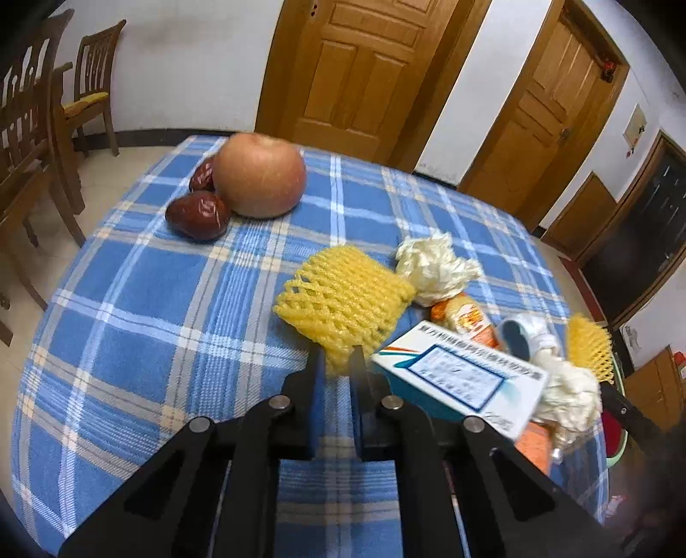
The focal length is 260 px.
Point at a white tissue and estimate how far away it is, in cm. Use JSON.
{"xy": [427, 262], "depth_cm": 15.8}
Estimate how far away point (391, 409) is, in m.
0.074
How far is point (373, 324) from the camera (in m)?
0.130
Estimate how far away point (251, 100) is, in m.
1.101
